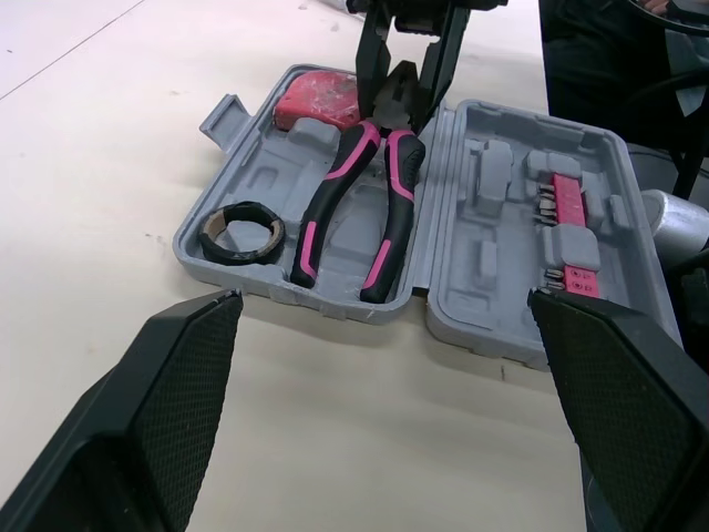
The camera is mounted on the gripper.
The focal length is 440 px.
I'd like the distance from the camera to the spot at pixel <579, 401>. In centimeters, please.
~8.2 cm
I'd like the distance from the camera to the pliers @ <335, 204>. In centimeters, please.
~22.6 cm
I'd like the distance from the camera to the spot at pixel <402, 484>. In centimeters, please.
~16.6 cm
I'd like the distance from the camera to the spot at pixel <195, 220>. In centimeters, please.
~22.2 cm
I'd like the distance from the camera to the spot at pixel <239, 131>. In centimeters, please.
~26.4 cm
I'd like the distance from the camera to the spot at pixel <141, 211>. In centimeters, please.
~24.9 cm
